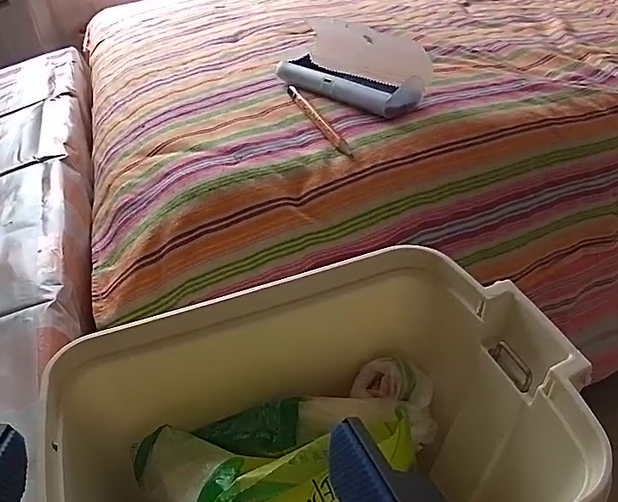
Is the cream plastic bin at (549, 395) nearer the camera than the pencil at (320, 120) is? Yep.
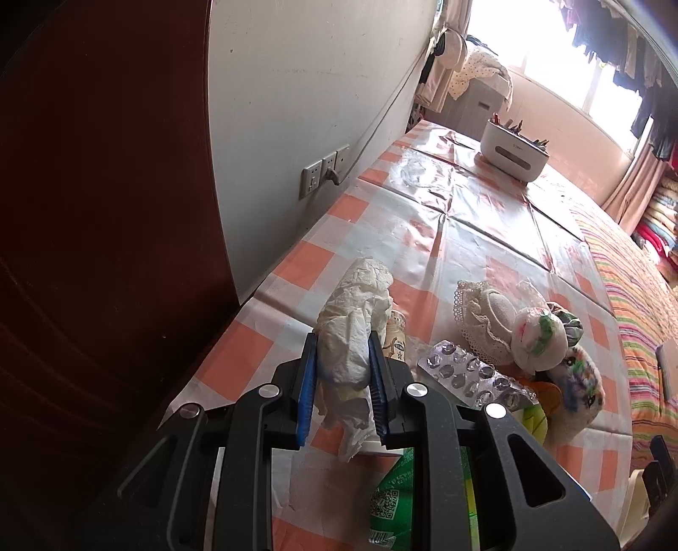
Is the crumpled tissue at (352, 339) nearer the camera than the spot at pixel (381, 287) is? Yep.
